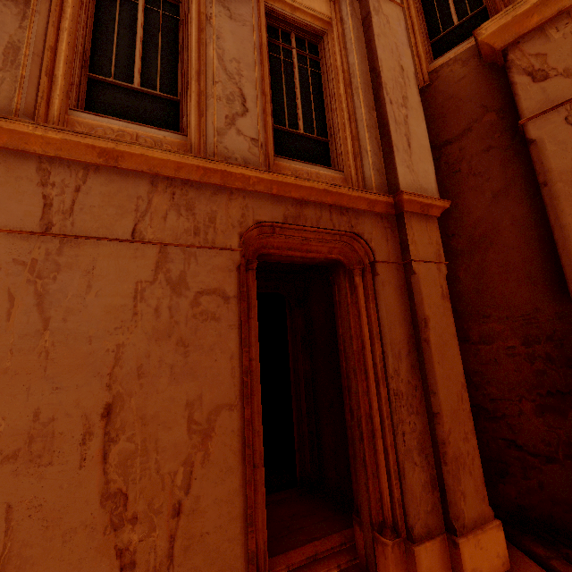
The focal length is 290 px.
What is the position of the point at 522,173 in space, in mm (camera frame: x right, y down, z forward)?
(3749, -1779, 4535)

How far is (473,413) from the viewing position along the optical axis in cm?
458

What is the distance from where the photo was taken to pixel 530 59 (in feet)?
14.3

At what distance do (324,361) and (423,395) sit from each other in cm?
181

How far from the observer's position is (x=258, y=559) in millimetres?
2629

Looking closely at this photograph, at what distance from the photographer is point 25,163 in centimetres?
245

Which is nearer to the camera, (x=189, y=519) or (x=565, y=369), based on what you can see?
(x=189, y=519)

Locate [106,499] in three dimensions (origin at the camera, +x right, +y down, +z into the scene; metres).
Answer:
(-1.36, 1.62, 2.17)

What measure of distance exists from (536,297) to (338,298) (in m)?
2.98

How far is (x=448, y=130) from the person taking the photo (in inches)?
211

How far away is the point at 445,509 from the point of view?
3.32 meters

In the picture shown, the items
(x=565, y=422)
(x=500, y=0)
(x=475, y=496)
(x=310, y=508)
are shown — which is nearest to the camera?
(x=475, y=496)

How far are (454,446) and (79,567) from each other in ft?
12.4

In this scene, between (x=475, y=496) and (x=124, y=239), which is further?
(x=475, y=496)

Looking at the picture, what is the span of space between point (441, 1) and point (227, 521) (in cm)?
953

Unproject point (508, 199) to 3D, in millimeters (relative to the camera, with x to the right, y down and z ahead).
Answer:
(3594, -1390, 4609)

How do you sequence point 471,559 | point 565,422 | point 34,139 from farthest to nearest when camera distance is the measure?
point 565,422, point 471,559, point 34,139

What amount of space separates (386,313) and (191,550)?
3050 mm

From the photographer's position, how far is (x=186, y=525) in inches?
91.9

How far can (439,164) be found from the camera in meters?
5.38

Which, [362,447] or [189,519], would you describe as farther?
[362,447]

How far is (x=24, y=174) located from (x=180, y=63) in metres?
2.53

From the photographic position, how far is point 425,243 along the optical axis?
406cm
